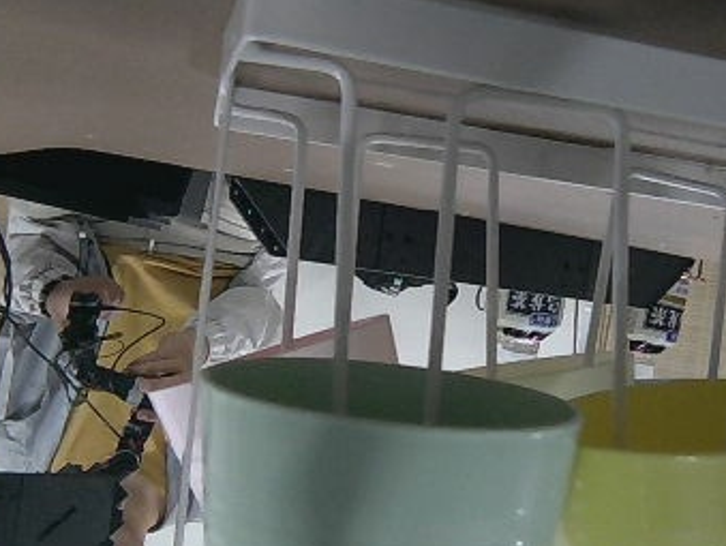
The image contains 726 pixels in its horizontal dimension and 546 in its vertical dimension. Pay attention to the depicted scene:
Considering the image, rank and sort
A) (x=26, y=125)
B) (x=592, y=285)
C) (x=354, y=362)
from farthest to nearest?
(x=592, y=285), (x=26, y=125), (x=354, y=362)

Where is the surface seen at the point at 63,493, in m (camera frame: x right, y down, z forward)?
(-0.347, 0.257, 1.170)

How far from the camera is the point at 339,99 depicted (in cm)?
32.1

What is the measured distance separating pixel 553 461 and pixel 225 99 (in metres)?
0.128

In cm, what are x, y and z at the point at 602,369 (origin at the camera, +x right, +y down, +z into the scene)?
(7.0, 2.8, 28.8)

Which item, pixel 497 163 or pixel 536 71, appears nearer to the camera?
pixel 536 71

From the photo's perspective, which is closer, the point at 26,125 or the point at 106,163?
the point at 26,125

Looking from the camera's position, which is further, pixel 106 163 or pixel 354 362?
pixel 106 163

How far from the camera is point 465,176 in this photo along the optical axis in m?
0.472

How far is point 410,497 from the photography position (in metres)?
0.163

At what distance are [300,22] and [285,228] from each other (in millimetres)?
469

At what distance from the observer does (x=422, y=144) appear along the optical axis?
305mm

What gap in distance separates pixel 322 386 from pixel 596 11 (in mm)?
97

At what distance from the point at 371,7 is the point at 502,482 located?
93 millimetres

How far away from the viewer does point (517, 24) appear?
0.200 m

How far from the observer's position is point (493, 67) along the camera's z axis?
200mm

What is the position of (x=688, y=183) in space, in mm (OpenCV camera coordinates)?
(108, -30, 327)

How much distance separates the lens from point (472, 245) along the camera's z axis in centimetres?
73.4

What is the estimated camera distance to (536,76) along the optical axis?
0.661ft

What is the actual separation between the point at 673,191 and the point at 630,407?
0.121 m

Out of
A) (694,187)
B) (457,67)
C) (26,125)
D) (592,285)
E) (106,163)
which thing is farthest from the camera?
(592,285)

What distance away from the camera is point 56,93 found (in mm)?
385

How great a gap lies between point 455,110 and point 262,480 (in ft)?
0.326
